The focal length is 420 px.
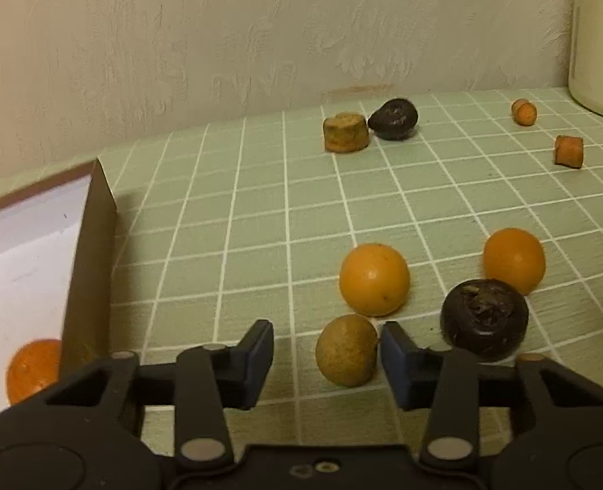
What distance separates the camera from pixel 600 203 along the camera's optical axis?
0.743ft

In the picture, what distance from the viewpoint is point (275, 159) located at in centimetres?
32.9

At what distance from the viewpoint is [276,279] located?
222 mm

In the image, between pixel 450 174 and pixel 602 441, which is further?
pixel 450 174

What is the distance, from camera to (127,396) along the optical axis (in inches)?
3.15

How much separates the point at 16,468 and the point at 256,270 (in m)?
0.184

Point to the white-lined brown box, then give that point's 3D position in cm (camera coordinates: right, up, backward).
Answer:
(92,243), at (-12.0, 0.0, -21.9)

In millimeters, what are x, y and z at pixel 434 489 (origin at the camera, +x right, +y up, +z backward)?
(19, -36, -52)

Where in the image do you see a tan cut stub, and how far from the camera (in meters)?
(345,134), 0.310 meters

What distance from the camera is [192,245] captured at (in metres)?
0.257

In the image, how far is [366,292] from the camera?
17.7cm

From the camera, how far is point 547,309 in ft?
0.571

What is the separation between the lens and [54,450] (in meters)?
0.055

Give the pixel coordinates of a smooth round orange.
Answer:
[373,279]

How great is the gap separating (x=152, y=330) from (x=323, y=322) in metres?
0.088

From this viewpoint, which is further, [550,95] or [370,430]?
[550,95]

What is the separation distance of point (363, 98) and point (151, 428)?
0.377 m

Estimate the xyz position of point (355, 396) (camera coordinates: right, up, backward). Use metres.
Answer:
(0.021, -0.061, -0.161)

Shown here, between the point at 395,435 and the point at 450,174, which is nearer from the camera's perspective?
the point at 395,435

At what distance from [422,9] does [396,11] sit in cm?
2.8
